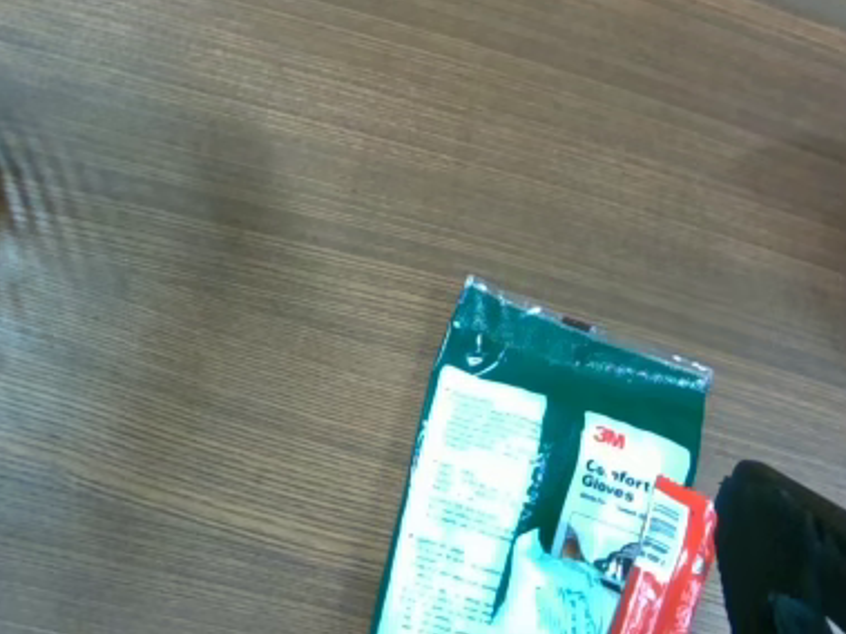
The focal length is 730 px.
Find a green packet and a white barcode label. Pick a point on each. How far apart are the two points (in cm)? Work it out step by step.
Green packet: at (565, 414), depth: about 34.3 cm
White barcode label: at (664, 532), depth: about 33.4 cm
Gap across the image: about 6.9 cm
Depth gap = 34.3 - 33.4 = 0.9 cm
Total distance = sqrt(gap across the image^2 + depth gap^2) = sqrt(6.9^2 + 0.9^2) = 7.0 cm
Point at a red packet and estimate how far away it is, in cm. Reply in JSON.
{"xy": [664, 581], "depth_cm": 32.8}
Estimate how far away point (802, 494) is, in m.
0.08
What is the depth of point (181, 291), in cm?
34.8
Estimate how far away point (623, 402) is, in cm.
35.1
